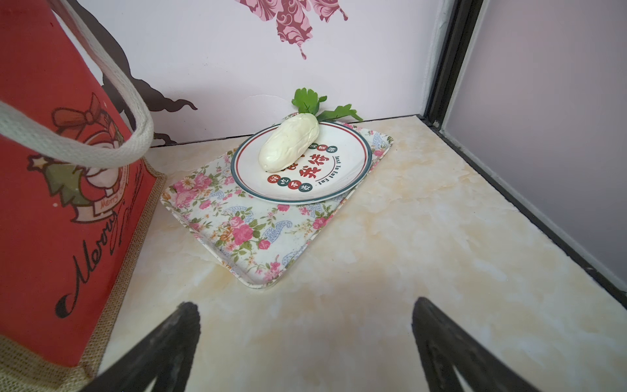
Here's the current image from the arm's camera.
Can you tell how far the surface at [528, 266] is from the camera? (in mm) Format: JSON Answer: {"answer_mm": 206}
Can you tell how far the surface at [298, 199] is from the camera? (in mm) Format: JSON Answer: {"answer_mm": 273}
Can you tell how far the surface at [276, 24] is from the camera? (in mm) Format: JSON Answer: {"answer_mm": 389}
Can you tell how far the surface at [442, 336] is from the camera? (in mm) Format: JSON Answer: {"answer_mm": 76}
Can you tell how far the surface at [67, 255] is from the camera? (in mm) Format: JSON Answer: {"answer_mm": 172}
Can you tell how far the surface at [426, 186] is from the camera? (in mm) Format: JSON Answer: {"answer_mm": 295}
